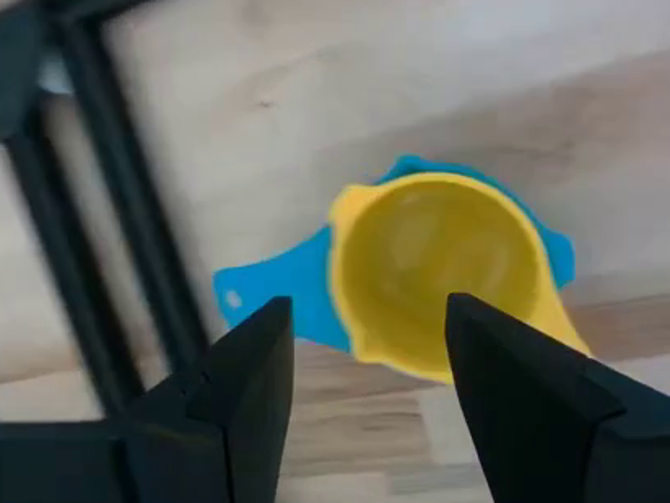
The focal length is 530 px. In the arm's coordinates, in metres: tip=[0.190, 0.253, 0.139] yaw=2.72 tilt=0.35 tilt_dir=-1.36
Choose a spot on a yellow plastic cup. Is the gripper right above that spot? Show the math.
Yellow plastic cup: pixel (436, 238)
Spot straight below the gripper: (405, 251)
Error right in the image ≈ 0.013 m
Error up in the image ≈ 0.006 m
Image right, in the arm's axes = (cos(yaw), sin(yaw)) = (cos(2.72), sin(2.72)) = (-0.912, 0.409)
Image up, in the arm's axes = (-sin(yaw), cos(yaw)) = (-0.409, -0.912)
Move = error right · image right + error up · image up = 0.013 · (-0.912, 0.409) + 0.006 · (-0.409, -0.912) = (-0.014, 0.000) m
New position = tip + move = (0.190, 0.253) + (-0.014, 0.000) = (0.176, 0.253) m
Distance to move = √((-0.014)² + 0.000²) = 0.014 m
Lined up (within 0.02 m)? 0.014 < 0.02, so yes
